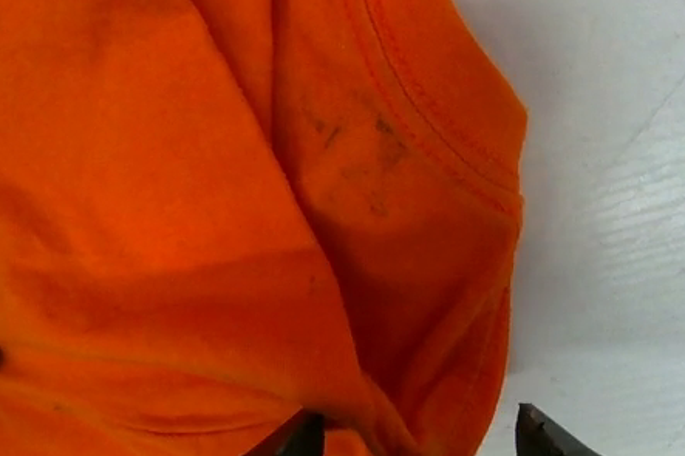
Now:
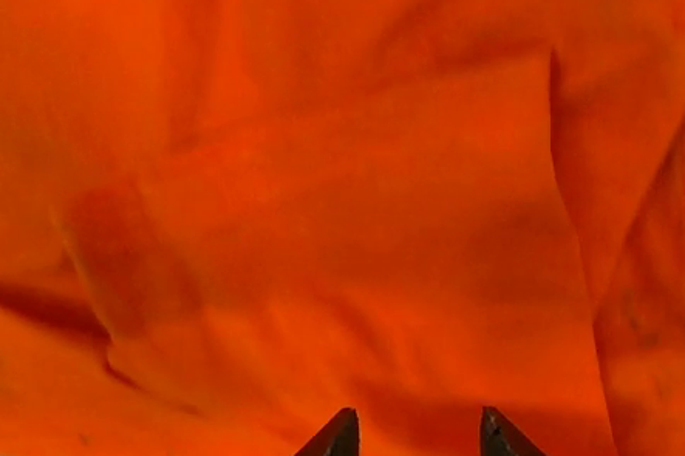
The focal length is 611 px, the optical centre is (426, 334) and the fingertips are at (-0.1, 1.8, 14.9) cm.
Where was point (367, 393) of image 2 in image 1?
[43, 288]
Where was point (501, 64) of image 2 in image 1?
out of view
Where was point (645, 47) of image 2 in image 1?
out of view
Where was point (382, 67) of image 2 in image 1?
out of view
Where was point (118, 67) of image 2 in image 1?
out of view
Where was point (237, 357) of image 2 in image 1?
out of view
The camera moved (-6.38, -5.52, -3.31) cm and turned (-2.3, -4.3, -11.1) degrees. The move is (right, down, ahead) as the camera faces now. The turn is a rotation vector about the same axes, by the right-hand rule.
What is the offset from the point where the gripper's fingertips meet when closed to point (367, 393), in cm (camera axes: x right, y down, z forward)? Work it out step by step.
Match in image 1: (43, 288)
Lens distortion: small
Without the rotation = (43, 288) rotated by (2.3, 4.3, 11.1) degrees = (119, 200)
Parallax in x = 119 - 367 = -248 px
Pixels from centre = 119 - 426 = -307 px
Depth = (focal length * move right - pixels from centre * move ahead) / parallax = (611 * (-6.38) - (-307) * (-3.31)) / (-248) = (-3898.18 - 1016.17) / (-248) = -4914.35 / (-248) = 19.8 cm
Right of the camera = (x - centre x) * depth / focal length = (367 - 426) * 19.8 / 611 = -1.9 cm
Down from the camera = (y - centre y) * depth / focal length = (393 - 334) * 19.8 / 611 = 1.9 cm
From the fingertips = (right, down, depth) - fingertips = (-1.9, 1.9, 19.8) - (-0.1, 1.8, 14.9) = (-1.8, 0.1, 4.9) cm
Between the fingers? no
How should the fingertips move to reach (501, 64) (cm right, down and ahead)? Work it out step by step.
Match in image 1: out of view, so can't triangulate
Depth: about 14.3 cm
Right of the camera = (x - centre x) * depth / focal length = (501 - 426) * 14.3 / 611 = 1.8 cm
Down from the camera = (y - centre y) * depth / focal length = (64 - 334) * 14.3 / 611 = -6.3 cm
From the fingertips = (right, down, depth) - fingertips = (1.8, -6.3, 14.3) - (-0.1, 1.8, 14.9) = (1.9, -8.1, -0.6) cm
Between the fingers? no
